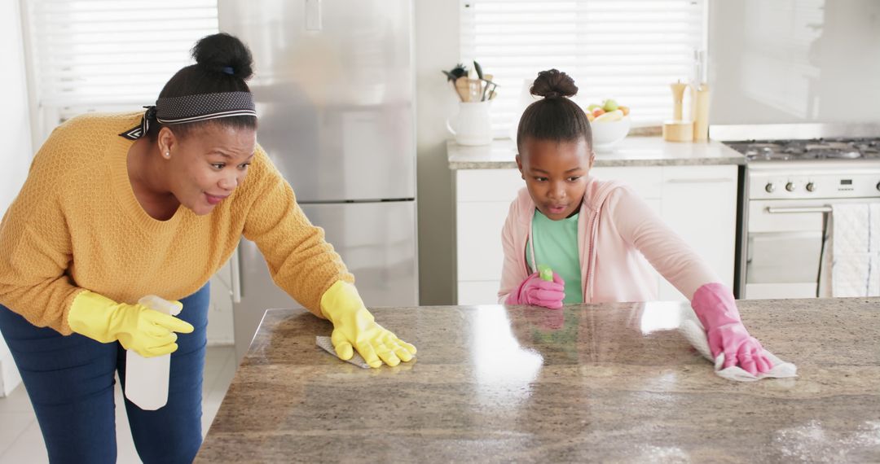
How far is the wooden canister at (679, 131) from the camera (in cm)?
361.5
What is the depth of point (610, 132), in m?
3.316
